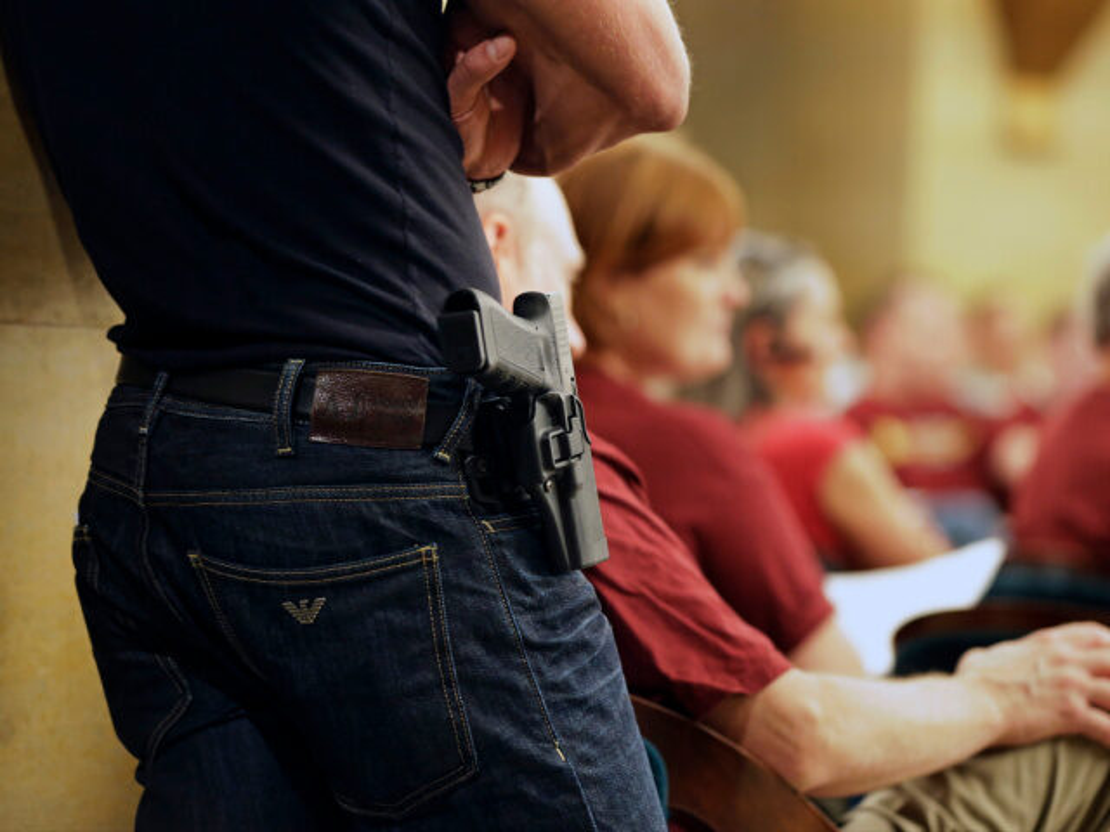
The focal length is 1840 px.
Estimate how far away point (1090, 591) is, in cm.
233.1
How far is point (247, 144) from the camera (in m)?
1.40
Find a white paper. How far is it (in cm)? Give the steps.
Pixel: (909, 597)
Edges: (842, 626), (1005, 552)
Apparent size = √((1005 - 842)² + (626 - 552)²) = 179 px
True size ≈ 23.8 cm
Distance = focal length · true size / apparent size = 1840 · 23.8 / 179 = 244.6 cm
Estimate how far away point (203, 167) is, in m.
1.41
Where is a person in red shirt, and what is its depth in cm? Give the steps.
Pixel: (642, 545)
Edges: (502, 186), (715, 706)
Apparent size = √((715 - 502)² + (706 - 186)²) = 562 px
True size ≈ 52.4 cm
Distance = focal length · true size / apparent size = 1840 · 52.4 / 562 = 171.6 cm
